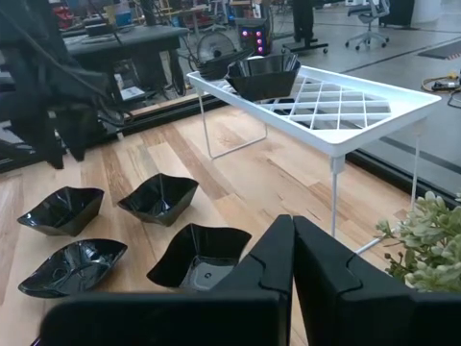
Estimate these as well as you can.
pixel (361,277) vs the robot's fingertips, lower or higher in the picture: lower
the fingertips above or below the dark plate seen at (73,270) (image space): above
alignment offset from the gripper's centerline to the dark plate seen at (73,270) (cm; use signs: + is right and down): (-22.5, 16.9)
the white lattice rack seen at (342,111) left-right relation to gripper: right
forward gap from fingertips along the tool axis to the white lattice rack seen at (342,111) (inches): 8.9
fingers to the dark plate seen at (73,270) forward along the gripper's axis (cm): 19.2
